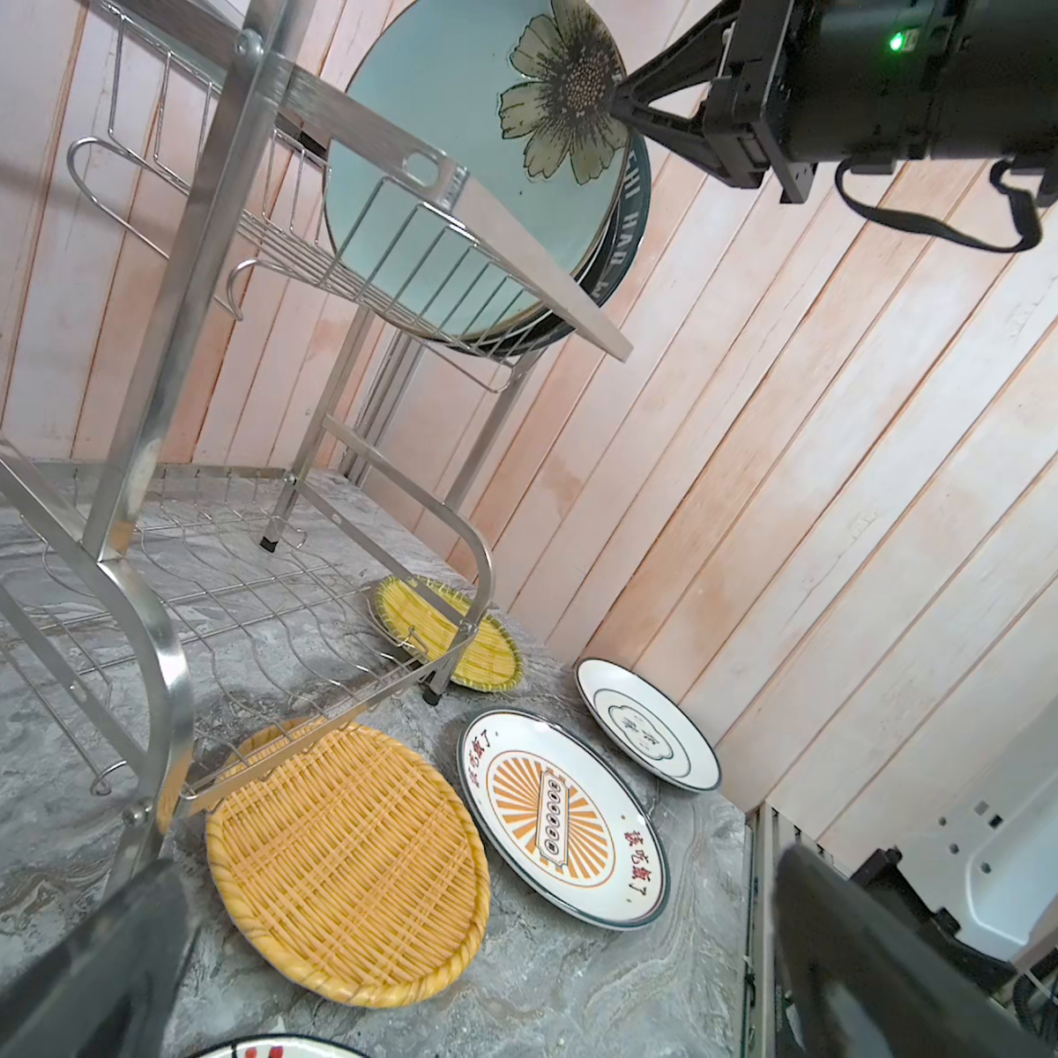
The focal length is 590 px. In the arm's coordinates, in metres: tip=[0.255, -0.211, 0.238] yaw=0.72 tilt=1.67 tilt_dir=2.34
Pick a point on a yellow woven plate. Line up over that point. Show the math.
Yellow woven plate: pixel (346, 850)
Where the gripper would land: below the picture
Offset right in the picture ≈ 0.025 m
Offset up in the picture ≈ 0.209 m
Picture right, in the arm's axes = (cos(yaw), sin(yaw)) = (cos(0.72), sin(0.72)) = (0.752, 0.659)
Picture up, in the arm's axes = (-sin(yaw), cos(yaw)) = (-0.659, 0.752)
Move = offset right * picture right + offset up * picture up = 0.025 * (0.752, 0.659) + 0.209 * (-0.659, 0.752) = (-0.119, 0.174) m
Target = tip + move = (0.255, -0.211) + (-0.119, 0.174) = (0.136, -0.037) m
Length of the move = sqrt((-0.119)^2 + 0.174^2) = 0.211 m
Lined up to begin with (within 0.02 m)? 0.211 >= 0.02, so no
